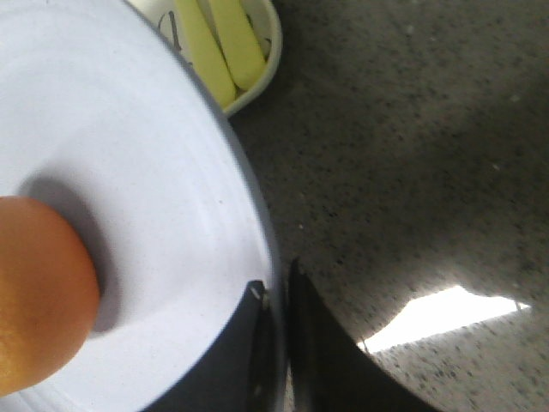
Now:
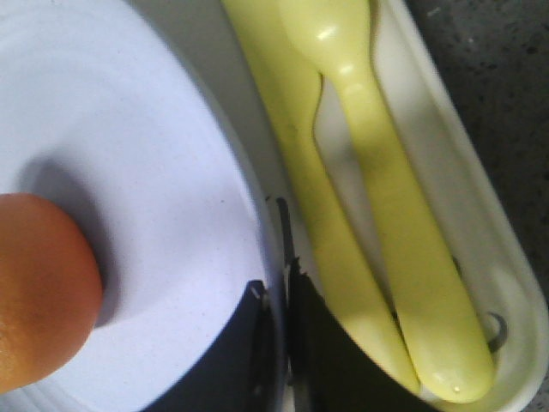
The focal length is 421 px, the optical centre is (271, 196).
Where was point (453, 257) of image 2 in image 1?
[248, 13]
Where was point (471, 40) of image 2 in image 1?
out of view
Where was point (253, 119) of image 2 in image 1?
out of view
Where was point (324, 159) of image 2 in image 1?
out of view
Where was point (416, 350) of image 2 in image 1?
[234, 66]
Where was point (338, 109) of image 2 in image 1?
out of view
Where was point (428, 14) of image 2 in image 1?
out of view
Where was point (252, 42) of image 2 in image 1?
out of view
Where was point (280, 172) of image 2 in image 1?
out of view
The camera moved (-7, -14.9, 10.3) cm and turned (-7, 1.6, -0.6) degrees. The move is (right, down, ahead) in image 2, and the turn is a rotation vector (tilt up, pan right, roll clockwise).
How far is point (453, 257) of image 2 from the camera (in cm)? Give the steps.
Match in image 1: (248, 13)
Lens distortion: small
Corrected for the turn = (248, 13) rotated by (7, -1.6, 0.6) degrees = (237, -53)
Disparity in y = -53 - 257 = -310 px
Pixels from centre = -53 - 196 = -249 px
Depth = (focal length * move down - pixels from centre * move ahead) / disparity = (421 * (-14.9) - (-249) * 10.3) / (-310) = (-6272.9 - (-2564.7)) / (-310) = -3708.2 / (-310) = 12.0 cm
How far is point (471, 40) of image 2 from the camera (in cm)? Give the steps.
Match in image 1: out of view, so can't triangulate
Estimated depth: about 11.8 cm
